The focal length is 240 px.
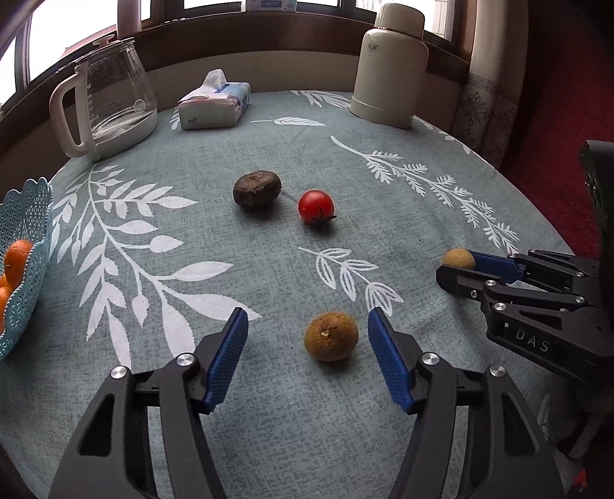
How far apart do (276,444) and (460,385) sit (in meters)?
0.084

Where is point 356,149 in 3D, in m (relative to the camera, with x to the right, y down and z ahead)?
(0.061, -0.124, 0.277)

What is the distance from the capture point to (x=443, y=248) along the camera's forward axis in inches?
7.16

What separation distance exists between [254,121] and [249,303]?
0.297 meters

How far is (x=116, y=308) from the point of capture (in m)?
0.122

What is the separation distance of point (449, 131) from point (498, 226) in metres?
0.858

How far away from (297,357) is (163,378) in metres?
0.074

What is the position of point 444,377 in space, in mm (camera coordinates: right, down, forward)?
(45, 42, 62)

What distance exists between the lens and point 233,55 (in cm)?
41.4

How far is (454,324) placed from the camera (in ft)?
0.445

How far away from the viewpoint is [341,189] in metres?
0.222

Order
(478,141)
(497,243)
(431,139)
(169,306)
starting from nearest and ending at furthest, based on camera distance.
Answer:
(169,306), (497,243), (431,139), (478,141)

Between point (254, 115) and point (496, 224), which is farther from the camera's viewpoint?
point (254, 115)

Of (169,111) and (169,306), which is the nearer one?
(169,306)

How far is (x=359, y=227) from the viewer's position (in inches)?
7.49

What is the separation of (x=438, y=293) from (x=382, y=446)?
0.360 ft

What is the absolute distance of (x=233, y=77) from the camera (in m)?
0.455

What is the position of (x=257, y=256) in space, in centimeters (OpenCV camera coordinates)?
(-3.4, 0.5, 16.3)

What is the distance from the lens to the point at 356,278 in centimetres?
15.7

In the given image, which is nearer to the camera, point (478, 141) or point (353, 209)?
point (353, 209)

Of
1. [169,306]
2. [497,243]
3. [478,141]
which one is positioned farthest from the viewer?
[478,141]

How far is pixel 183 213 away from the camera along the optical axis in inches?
7.30

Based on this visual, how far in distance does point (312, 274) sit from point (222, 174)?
5.63 inches
